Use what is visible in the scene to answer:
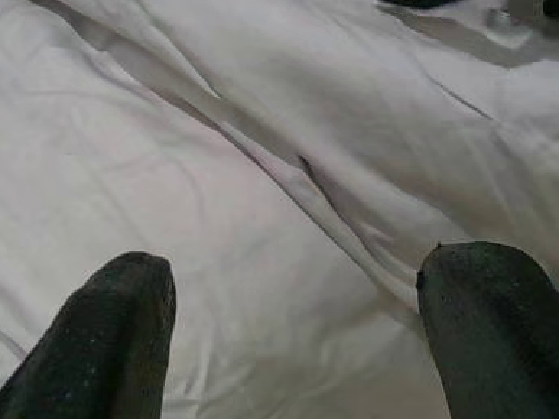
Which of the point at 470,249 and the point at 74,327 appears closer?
the point at 74,327

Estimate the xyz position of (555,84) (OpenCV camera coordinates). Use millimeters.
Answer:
(125, -57, 268)

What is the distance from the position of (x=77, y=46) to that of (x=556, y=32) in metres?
0.244

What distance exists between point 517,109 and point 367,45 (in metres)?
0.074

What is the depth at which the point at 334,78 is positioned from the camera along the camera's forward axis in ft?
0.877

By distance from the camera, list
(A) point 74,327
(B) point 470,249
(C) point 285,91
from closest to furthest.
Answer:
(A) point 74,327 < (B) point 470,249 < (C) point 285,91

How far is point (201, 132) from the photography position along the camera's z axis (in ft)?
0.920

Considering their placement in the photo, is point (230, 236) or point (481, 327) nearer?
point (481, 327)

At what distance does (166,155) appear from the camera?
27.7 centimetres

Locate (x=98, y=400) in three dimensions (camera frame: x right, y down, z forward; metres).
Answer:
(-0.019, 0.020, 0.061)

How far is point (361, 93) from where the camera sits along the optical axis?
0.885ft

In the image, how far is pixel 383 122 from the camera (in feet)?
0.900

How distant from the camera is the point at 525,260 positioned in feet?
0.276

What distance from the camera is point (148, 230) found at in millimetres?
265

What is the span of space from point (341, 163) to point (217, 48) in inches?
3.08

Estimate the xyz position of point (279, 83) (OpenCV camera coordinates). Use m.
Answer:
(0.000, -0.057, 0.263)

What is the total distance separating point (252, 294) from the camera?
0.265 m

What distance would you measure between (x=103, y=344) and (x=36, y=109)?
247 mm

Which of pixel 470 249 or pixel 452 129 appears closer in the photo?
pixel 470 249

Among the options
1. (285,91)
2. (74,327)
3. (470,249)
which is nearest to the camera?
(74,327)

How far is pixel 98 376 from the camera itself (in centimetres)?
6.3

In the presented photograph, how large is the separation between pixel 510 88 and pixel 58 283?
221 mm

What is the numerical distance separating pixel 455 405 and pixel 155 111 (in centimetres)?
22.6
